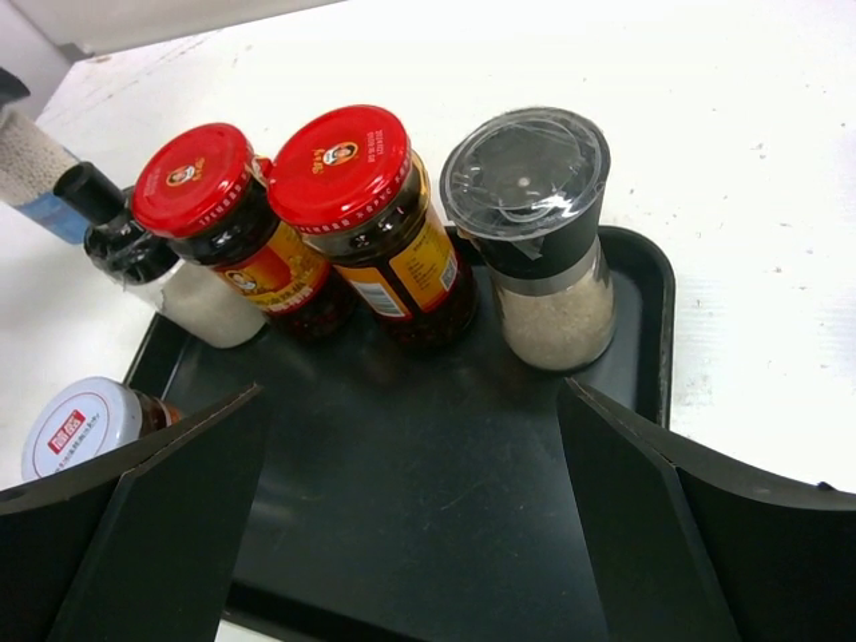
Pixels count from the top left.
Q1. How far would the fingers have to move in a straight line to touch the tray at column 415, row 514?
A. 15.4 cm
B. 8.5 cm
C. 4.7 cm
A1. A. 15.4 cm

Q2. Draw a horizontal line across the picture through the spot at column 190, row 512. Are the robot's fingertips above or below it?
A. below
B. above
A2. B. above

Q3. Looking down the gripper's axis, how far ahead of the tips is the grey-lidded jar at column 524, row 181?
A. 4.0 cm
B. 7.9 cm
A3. B. 7.9 cm

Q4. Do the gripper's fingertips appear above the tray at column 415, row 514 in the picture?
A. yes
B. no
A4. A. yes

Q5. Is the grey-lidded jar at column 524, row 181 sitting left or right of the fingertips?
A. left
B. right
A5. B. right

